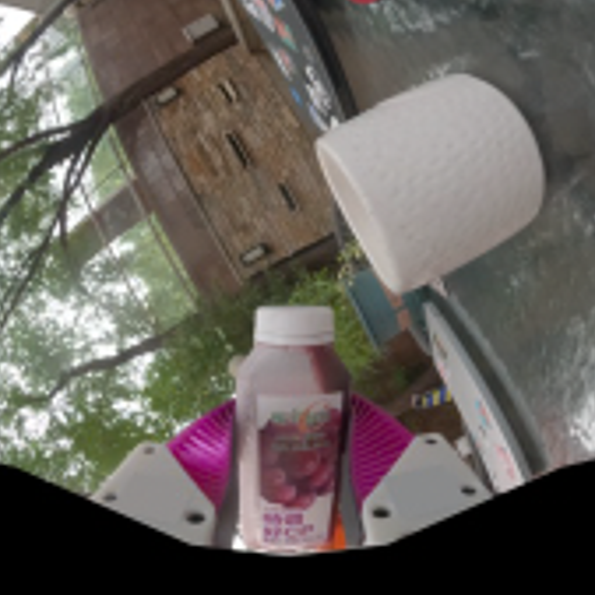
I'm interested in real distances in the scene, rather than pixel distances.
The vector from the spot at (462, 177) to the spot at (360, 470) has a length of 12 centimetres.
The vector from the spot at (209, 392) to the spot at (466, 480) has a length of 348 centimetres.
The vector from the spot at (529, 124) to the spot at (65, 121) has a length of 454 centimetres.
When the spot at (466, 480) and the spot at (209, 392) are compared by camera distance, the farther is the spot at (209, 392).
